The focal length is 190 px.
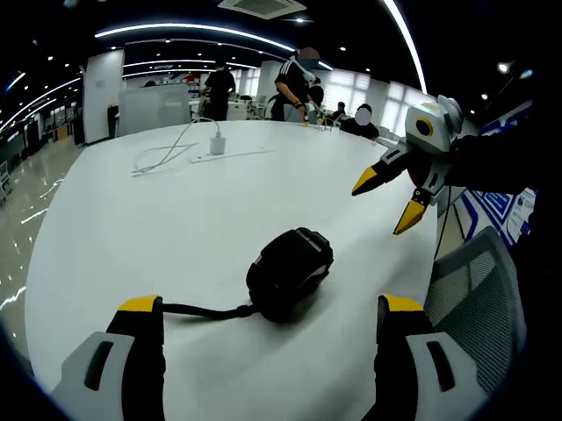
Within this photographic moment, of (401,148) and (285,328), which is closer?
(285,328)

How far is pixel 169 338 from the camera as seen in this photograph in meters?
0.127

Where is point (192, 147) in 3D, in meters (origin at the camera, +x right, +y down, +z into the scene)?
(-0.284, -0.222, 0.554)

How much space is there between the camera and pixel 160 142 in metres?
0.578

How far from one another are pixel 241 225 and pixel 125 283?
0.193 metres

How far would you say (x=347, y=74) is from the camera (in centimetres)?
420.6

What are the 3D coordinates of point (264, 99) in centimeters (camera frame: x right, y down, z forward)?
(-39.3, -363.2, 511.9)

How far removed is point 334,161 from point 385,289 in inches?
21.02

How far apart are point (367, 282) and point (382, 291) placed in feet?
0.090

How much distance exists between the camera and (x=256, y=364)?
0.419 feet

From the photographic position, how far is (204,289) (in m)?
0.184

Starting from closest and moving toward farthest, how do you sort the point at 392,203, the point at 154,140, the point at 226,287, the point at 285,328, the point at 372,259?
the point at 285,328 < the point at 226,287 < the point at 372,259 < the point at 392,203 < the point at 154,140

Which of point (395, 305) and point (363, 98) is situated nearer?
point (395, 305)

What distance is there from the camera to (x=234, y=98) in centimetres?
438.0

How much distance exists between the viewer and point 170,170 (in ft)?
1.310

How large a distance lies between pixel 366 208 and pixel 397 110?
5222 millimetres

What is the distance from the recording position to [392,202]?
0.464m

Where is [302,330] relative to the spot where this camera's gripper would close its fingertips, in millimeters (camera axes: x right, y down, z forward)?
(23, 62, 49)

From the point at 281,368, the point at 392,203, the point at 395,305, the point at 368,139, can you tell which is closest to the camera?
the point at 395,305

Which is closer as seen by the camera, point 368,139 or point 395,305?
point 395,305

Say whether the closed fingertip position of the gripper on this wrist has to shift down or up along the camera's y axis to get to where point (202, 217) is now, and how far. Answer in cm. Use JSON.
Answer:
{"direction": "up", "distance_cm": 5.3}

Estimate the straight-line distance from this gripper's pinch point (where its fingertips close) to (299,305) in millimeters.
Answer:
88

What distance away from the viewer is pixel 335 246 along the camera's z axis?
0.283 metres

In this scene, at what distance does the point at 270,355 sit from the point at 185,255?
15.9cm

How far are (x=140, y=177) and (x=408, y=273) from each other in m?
0.597

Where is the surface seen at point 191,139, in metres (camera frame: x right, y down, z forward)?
(-0.337, -0.295, 0.639)

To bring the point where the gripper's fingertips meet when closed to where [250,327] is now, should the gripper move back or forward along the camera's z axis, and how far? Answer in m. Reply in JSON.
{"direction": "forward", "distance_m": 0.044}
